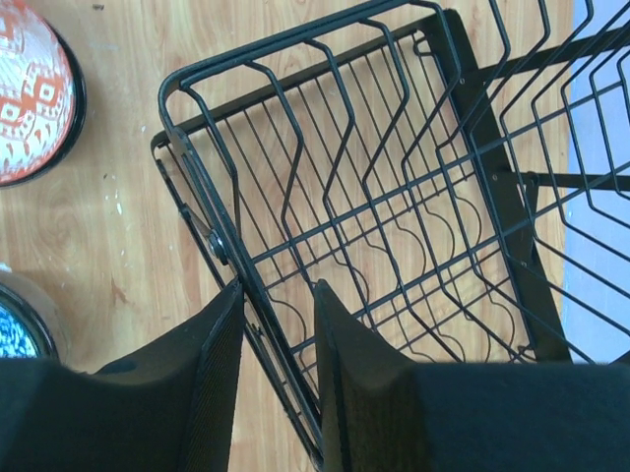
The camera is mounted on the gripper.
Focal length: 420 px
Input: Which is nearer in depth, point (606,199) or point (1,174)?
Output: point (1,174)
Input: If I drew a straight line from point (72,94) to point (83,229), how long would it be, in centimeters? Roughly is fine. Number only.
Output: 13
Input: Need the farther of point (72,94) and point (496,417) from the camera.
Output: point (72,94)
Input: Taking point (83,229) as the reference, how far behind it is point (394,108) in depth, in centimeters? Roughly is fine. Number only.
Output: 8
